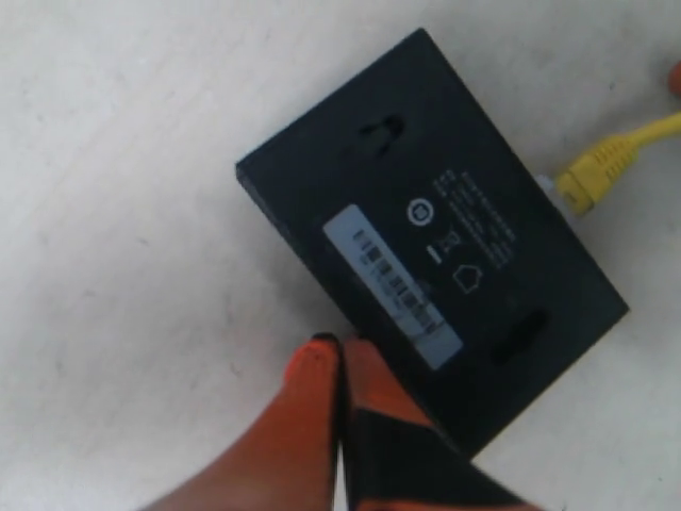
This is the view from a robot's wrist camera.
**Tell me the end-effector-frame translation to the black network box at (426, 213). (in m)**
Right 0.02 metres, up 0.04 metres, forward 0.00 metres

